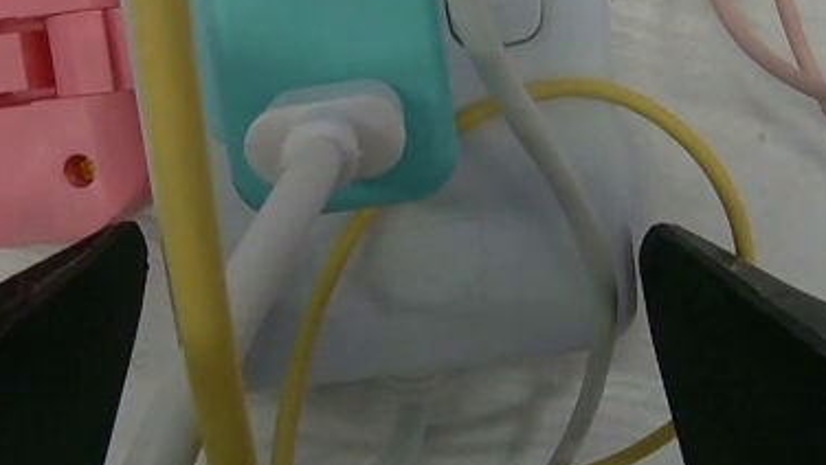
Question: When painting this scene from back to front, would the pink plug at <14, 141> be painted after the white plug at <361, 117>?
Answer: no

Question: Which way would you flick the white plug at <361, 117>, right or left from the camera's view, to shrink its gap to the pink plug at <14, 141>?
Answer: left

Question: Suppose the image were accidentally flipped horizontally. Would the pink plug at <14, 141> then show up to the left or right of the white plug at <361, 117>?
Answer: right

